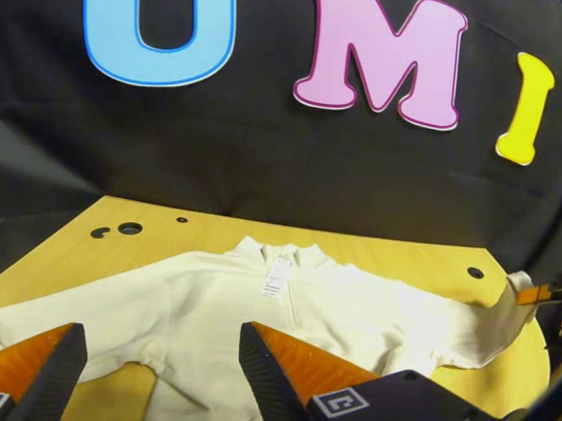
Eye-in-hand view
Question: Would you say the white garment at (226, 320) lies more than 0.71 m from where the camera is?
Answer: no

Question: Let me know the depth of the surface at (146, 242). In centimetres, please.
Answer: That's 57.3 cm.

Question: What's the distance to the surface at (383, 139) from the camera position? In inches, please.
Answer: About 23.6 in.

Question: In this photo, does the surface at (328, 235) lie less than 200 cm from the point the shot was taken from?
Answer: yes

